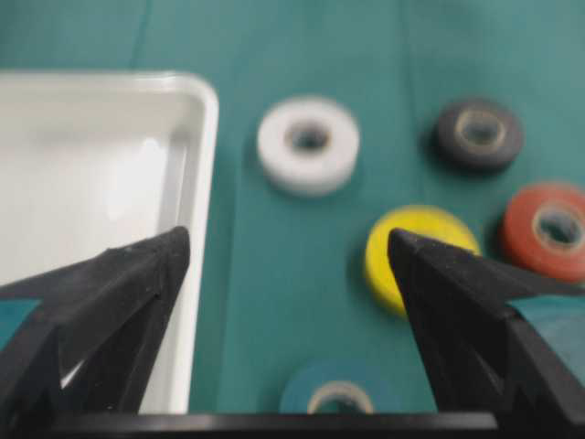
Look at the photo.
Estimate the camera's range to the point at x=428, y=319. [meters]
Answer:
roughly 0.140m
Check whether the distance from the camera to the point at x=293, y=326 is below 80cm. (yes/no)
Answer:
yes
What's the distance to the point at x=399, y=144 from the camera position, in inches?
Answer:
roughly 18.1in
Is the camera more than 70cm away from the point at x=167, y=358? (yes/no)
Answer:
no
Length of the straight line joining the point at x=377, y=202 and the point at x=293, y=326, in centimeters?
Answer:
roughly 11.5cm
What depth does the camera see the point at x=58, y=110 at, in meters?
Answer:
roughly 0.449m
